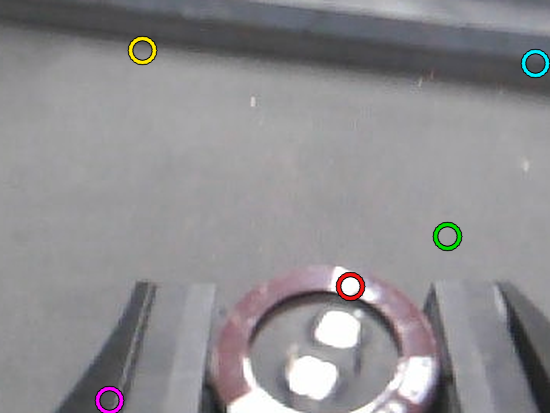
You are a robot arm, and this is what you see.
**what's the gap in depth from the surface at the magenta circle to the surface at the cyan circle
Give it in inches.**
31.4

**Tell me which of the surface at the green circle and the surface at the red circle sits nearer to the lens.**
surface at the red circle

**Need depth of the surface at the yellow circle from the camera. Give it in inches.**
36.8

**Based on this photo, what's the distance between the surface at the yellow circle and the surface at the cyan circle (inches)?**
18.8

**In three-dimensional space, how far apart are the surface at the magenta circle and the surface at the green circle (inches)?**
24.4

